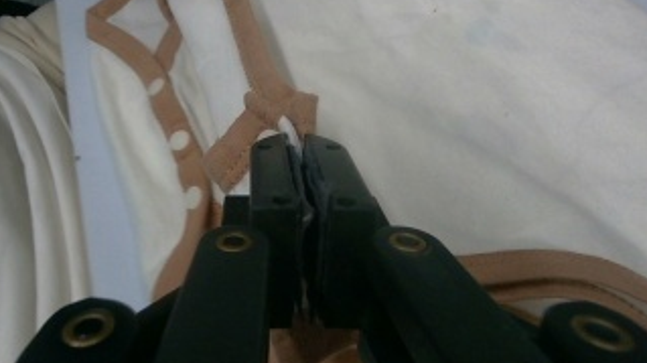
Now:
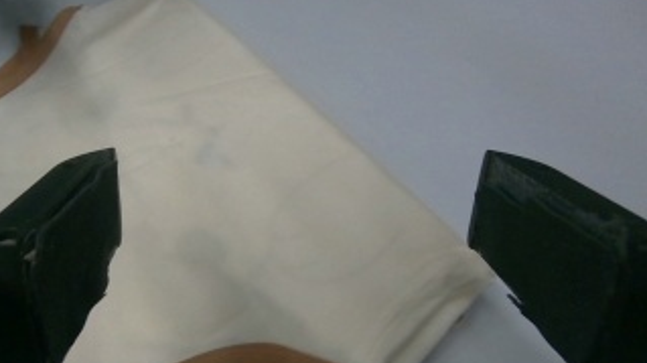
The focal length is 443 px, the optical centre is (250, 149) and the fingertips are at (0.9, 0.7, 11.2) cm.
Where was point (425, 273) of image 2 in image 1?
out of view
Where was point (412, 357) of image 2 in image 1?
out of view
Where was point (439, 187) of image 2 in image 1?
out of view
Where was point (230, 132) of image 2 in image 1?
[511, 9]
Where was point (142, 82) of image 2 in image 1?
out of view
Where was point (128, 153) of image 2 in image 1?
[383, 17]
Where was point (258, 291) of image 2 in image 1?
[571, 196]
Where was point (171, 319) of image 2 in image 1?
[462, 205]
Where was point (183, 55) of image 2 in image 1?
out of view
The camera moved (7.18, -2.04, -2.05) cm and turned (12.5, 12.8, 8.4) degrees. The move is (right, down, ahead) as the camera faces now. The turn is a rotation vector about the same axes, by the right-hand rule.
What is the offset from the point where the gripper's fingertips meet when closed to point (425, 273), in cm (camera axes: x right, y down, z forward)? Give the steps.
Same point in image 1: out of view, so can't triangulate
Depth ≈ 18.6 cm
Right of the camera = (x - centre x) * depth / focal length = (425 - 250) * 18.6 / 443 = 7.3 cm
Down from the camera = (y - centre y) * depth / focal length = (273 - 149) * 18.6 / 443 = 5.2 cm
Offset = (right, down, depth) - fingertips = (7.3, 5.2, 18.6) - (0.9, 0.7, 11.2) = (6.4, 4.5, 7.4) cm
If I closed now, would that point be between the fingertips? no
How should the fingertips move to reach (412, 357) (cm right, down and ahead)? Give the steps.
Same point in image 1: out of view, so can't triangulate
Depth ≈ 16.6 cm
Right of the camera = (x - centre x) * depth / focal length = (412 - 250) * 16.6 / 443 = 6.1 cm
Down from the camera = (y - centre y) * depth / focal length = (357 - 149) * 16.6 / 443 = 7.8 cm
Offset = (right, down, depth) - fingertips = (6.1, 7.8, 16.6) - (0.9, 0.7, 11.2) = (5.2, 7.1, 5.4) cm
If I closed now, would that point be between the fingertips? no
